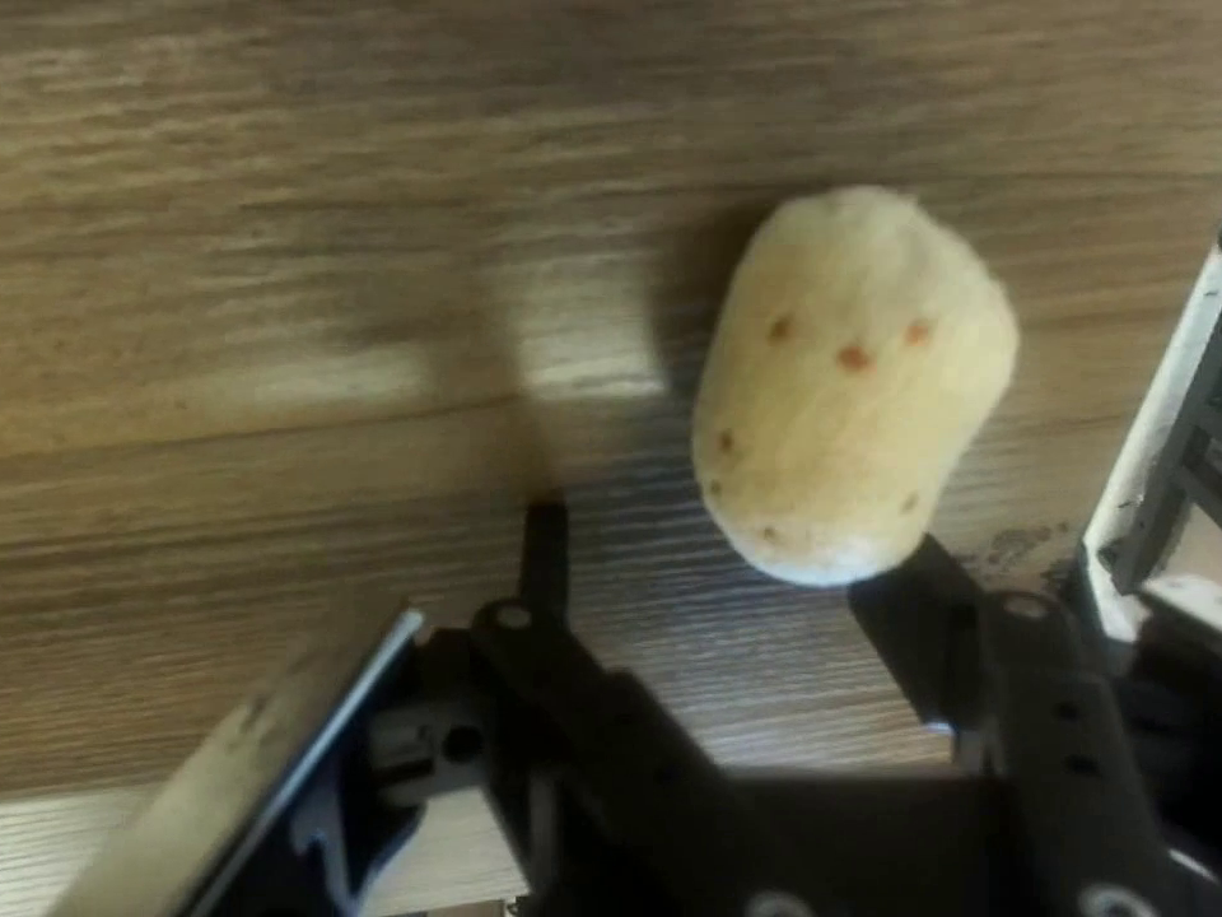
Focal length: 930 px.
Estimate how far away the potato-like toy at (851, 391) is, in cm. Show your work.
Actual size ≈ 3.8 cm
Endpoints: (720, 317), (963, 455)
Apparent size = √((963 − 720)² + (455 − 317)²) = 279 px
Depth = focal length × actual size ÷ apparent size = 930 × 3.8 ÷ 279 = 12.7 cm
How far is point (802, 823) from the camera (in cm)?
8.7
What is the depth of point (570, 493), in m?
0.159
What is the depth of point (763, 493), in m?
0.127
